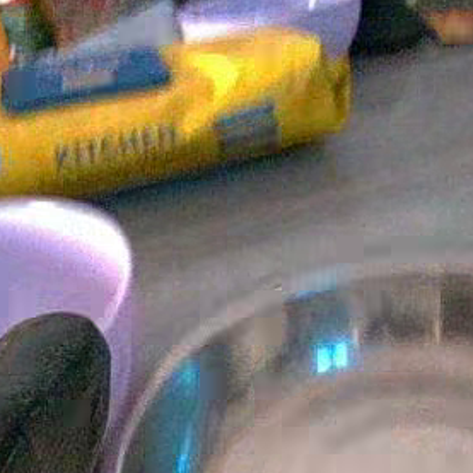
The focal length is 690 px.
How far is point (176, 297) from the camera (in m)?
0.280
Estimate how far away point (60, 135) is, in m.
0.335
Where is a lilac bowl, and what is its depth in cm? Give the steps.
Position in the image: (321, 2)
Edges: (180, 14), (359, 14)
Apparent size = 359 - 180 = 179 px
Actual size ~ 12.8 cm
Distance = focal length * actual size / apparent size = 690 * 12.8 / 179 = 49.3 cm
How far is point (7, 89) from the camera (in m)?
0.360
